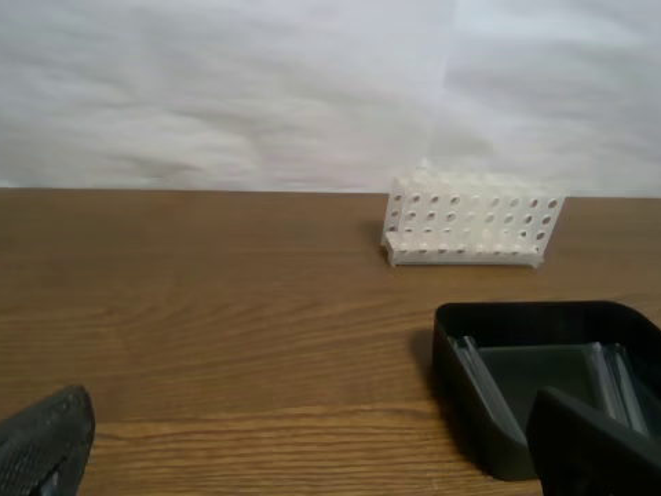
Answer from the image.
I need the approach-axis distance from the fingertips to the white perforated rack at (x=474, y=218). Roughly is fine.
15 inches

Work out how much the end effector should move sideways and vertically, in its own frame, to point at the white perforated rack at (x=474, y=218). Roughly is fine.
right 7 inches, down 4 inches

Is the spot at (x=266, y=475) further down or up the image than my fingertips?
down

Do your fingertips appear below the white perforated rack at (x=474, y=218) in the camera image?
yes

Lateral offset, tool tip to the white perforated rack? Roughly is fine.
right 7 inches

